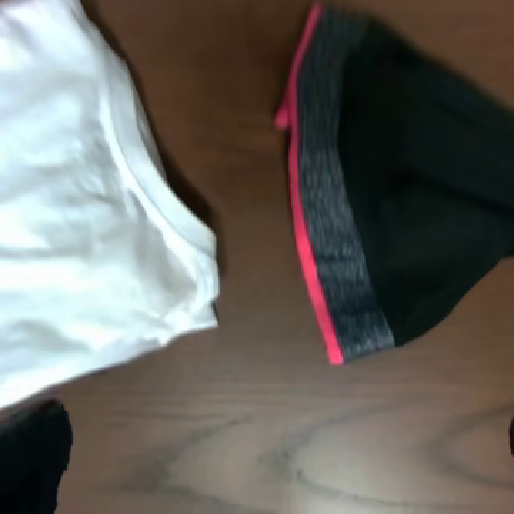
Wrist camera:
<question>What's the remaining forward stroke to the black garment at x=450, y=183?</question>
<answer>25.5 cm</answer>
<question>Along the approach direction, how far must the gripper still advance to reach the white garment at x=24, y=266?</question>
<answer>15.8 cm</answer>
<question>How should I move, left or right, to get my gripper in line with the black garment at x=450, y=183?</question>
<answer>right</answer>
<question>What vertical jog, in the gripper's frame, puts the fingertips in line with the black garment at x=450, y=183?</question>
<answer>2.8 cm down</answer>
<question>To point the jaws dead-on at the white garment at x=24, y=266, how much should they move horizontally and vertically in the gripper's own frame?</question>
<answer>14.9 cm left and 4.6 cm down</answer>
